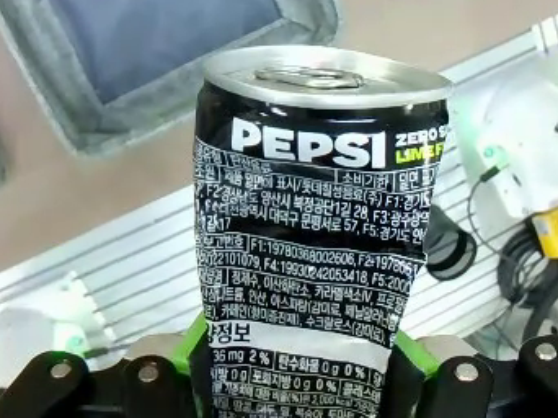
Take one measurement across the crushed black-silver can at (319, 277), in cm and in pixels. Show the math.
Physical span: about 4.1 cm
Endpoints: (198, 268), (412, 284)
Span in the image = sqrt((412 - 198)^2 + (284 - 268)^2) = 215 px
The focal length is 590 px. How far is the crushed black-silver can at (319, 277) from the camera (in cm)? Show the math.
Depth = focal length * physical span / span in the image = 590 * 4.1 / 215 = 11.3 cm
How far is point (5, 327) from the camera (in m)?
0.766
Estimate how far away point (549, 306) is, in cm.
66.1
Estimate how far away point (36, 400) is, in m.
0.093
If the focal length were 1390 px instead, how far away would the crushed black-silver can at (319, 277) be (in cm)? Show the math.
Depth = focal length * physical span / span in the image = 1390 * 4.1 / 215 = 26.5 cm
